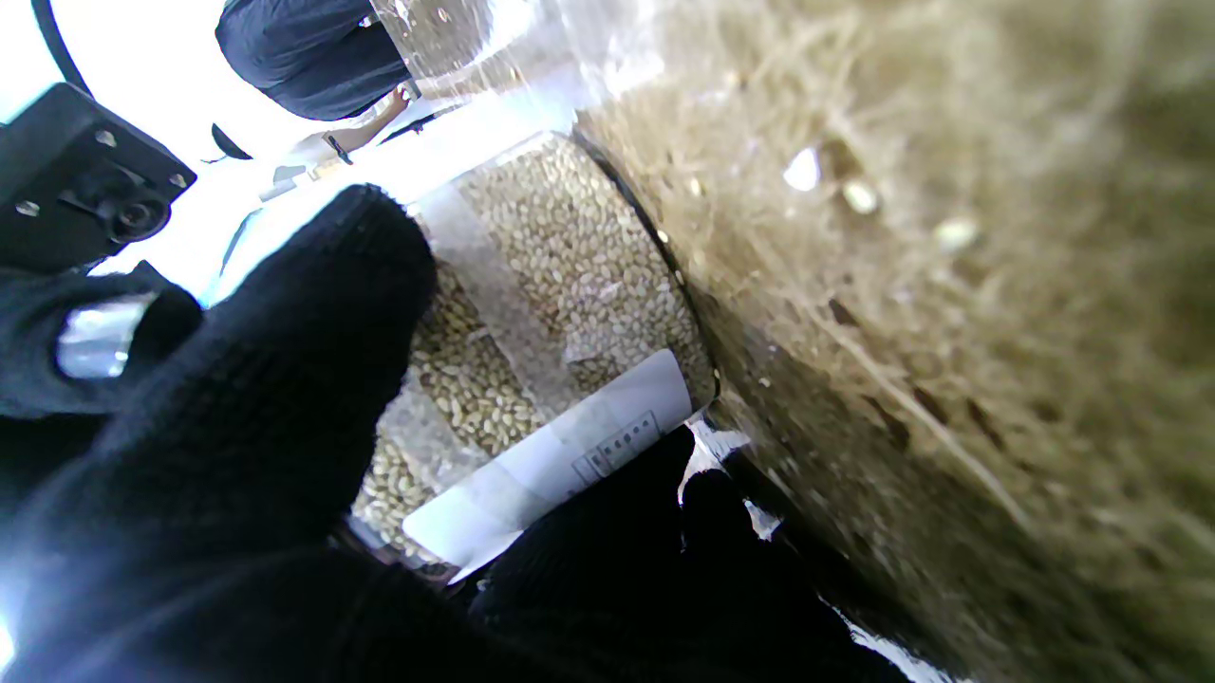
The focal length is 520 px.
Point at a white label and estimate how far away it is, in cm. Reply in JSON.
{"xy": [470, 523], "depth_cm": 10.2}
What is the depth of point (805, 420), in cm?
8.6
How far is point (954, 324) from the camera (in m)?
0.04
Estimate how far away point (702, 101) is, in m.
0.06
